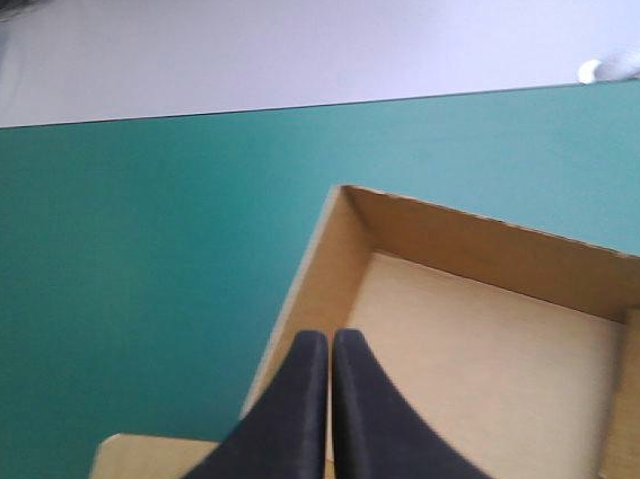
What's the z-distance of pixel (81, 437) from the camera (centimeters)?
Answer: 47.9 cm from the camera.
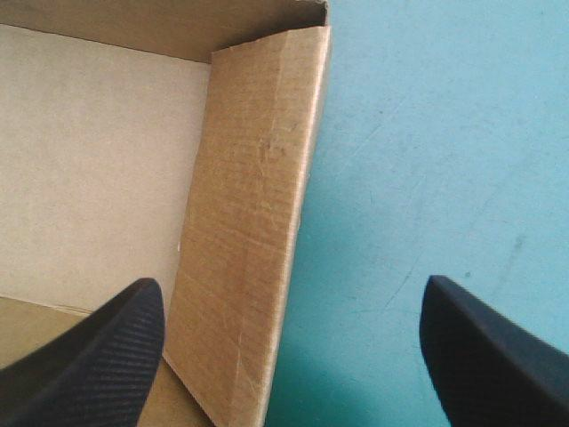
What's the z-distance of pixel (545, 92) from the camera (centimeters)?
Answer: 28.2 cm from the camera.
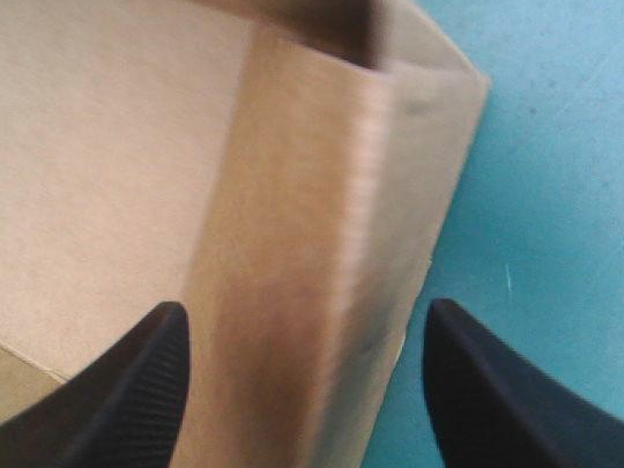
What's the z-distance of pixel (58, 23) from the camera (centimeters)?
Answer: 23.6 cm from the camera.
